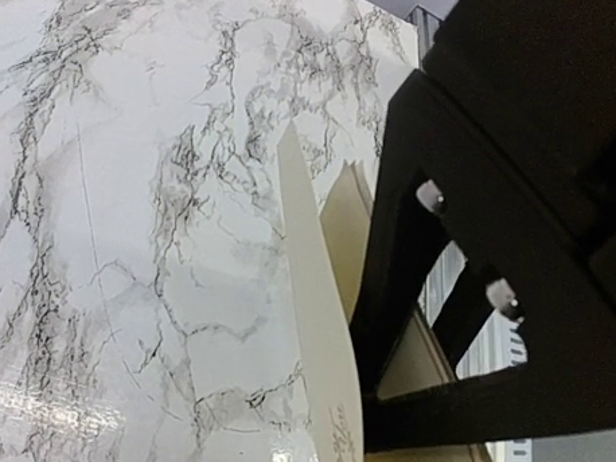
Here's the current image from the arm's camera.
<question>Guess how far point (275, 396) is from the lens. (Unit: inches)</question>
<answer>Roughly 10.7 in from the viewpoint.</answer>
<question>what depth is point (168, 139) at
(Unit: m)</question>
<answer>I'd say 0.320 m.</answer>
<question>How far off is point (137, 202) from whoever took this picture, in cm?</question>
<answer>About 28.9 cm.</answer>
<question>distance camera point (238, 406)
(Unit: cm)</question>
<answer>Looks like 25.9 cm.</answer>
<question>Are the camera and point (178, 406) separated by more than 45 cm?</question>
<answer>No.</answer>
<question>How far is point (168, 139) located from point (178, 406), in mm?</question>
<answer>My estimate is 186 mm.</answer>
